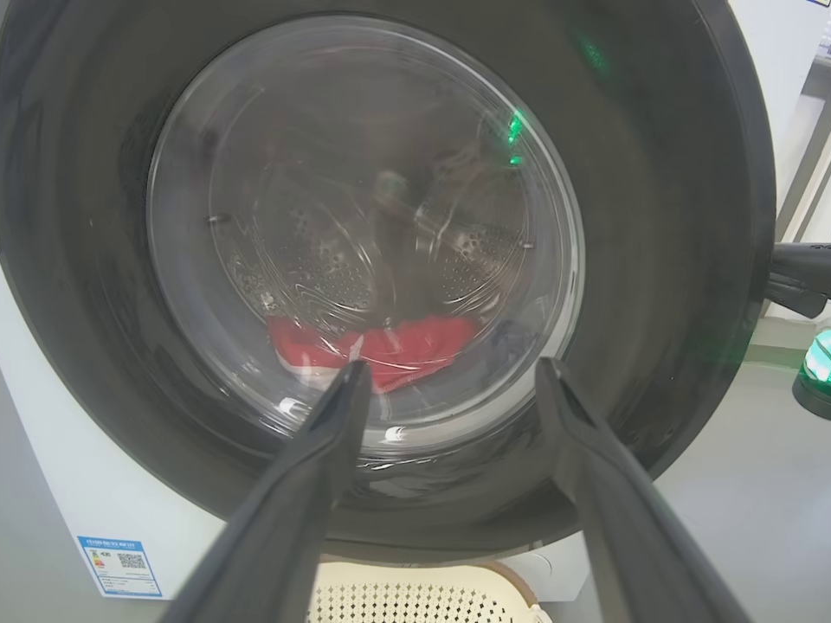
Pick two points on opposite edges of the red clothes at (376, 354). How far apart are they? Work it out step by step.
True size: about 16.3 cm
Endpoints: (279, 356), (458, 353)
Size in the image = sqrt((458 - 279)^2 + (356 - 353)^2) = 179 px
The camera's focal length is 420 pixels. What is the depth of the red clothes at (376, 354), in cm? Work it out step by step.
Depth = focal length * true size / size in the image = 420 * 16.3 / 179 = 38.2 cm
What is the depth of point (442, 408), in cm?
37.9
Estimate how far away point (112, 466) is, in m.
0.366
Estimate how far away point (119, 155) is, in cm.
25.4
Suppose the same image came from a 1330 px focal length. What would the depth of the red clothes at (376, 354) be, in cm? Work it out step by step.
Depth = focal length * true size / size in the image = 1330 * 16.3 / 179 = 121.1 cm
